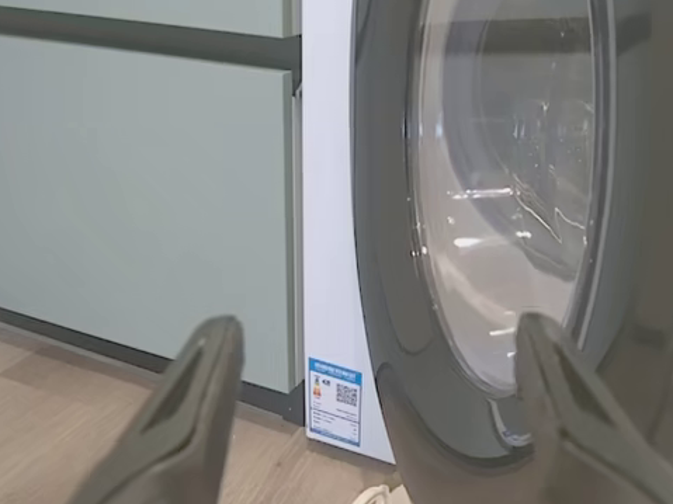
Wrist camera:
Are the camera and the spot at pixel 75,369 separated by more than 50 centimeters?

Yes

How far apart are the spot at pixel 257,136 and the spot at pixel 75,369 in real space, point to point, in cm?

55.3 centimeters

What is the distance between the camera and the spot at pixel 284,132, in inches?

26.9 inches

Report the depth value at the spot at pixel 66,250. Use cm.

91.0 centimeters

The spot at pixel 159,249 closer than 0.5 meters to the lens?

No

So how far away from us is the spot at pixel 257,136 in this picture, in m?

0.701 meters

